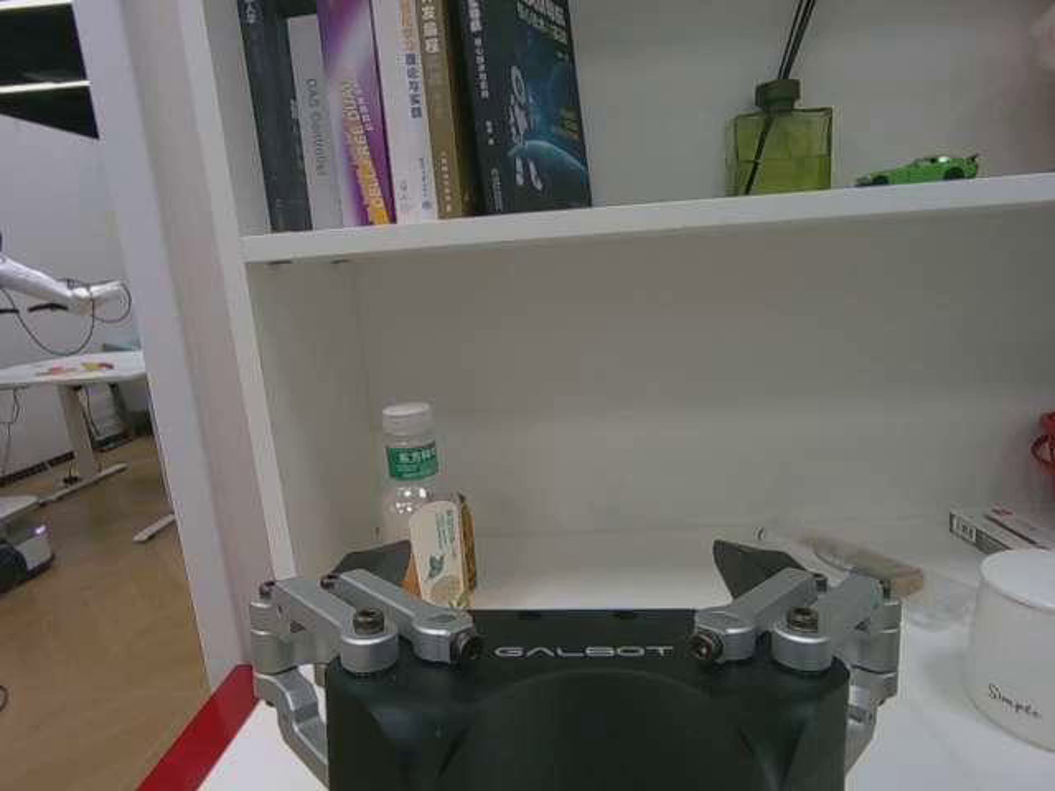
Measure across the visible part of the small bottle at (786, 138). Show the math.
True size ≈ 9.3 cm
Edges: (731, 136), (831, 140)
Apparent size = √((831 − 731)² + (140 − 136)²) = 100 px
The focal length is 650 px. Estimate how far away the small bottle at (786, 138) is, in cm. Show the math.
Distance from the camera = focal length × true size / apparent size = 650 × 9.3 / 100 = 60.5 cm
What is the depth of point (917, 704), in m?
0.43
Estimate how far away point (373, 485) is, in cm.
72.8
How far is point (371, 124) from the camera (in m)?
0.51
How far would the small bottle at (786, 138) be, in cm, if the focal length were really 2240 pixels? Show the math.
Distance from the camera = focal length × true size / apparent size = 2240 × 9.3 / 100 = 208.3 cm
